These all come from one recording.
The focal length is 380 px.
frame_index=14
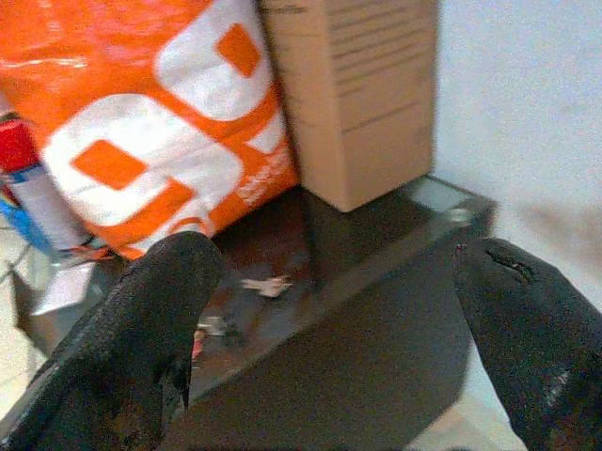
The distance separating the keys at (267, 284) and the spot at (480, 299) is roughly 383 millimetres.
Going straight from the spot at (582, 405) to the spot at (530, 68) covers 465 millimetres.
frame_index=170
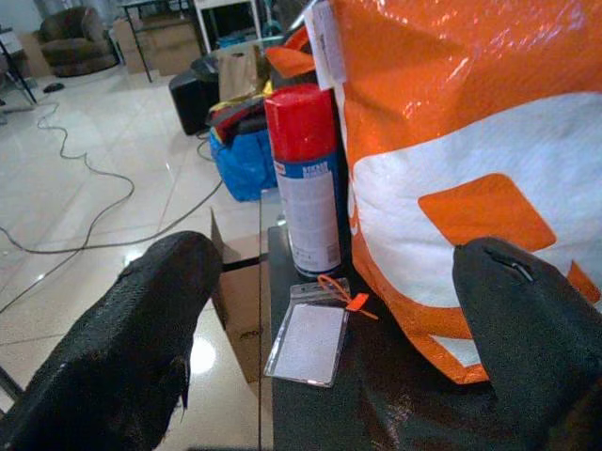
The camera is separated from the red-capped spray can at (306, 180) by 345 millimetres.
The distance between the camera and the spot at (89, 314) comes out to 66 millimetres.
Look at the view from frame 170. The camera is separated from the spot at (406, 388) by 310 millimetres.
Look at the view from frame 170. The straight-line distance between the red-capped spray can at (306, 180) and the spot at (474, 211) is 162 millimetres.
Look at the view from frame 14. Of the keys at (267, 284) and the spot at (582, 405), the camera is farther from the keys at (267, 284).
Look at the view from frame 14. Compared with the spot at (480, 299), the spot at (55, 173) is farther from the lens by 355 millimetres.
